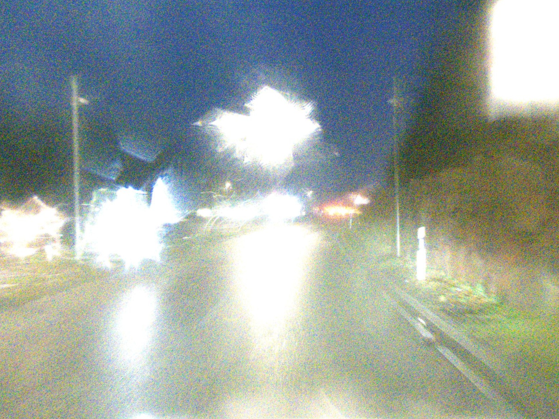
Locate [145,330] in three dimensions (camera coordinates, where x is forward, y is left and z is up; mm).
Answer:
(7582, 1725, -1493)

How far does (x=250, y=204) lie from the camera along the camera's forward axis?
5338 centimetres

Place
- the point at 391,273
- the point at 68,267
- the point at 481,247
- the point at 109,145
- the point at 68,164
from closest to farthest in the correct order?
the point at 481,247, the point at 391,273, the point at 68,267, the point at 68,164, the point at 109,145

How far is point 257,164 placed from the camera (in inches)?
2099

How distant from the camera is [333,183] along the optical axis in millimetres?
53107

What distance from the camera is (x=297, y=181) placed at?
5338cm

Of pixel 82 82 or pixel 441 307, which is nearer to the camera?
pixel 441 307

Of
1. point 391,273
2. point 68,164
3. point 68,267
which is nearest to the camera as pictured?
point 391,273

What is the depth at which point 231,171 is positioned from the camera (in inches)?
2090

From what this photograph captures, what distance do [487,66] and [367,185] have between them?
45.9 m

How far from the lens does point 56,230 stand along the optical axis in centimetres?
2327

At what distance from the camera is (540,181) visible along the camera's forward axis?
23.9ft

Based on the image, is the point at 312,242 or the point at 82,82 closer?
the point at 82,82

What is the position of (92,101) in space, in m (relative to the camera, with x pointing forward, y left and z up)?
(17.00, 5.42, 3.00)

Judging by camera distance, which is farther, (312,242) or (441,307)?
(312,242)

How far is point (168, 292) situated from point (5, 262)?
693 centimetres

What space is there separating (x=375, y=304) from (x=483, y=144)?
321 cm

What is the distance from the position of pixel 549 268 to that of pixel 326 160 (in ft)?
152

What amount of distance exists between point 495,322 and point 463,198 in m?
4.37

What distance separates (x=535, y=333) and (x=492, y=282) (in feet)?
8.66

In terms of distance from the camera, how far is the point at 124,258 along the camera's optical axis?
56.1ft

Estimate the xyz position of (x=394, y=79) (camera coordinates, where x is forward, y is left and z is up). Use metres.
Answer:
(15.99, -3.22, 3.45)

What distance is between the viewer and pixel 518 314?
7223 millimetres
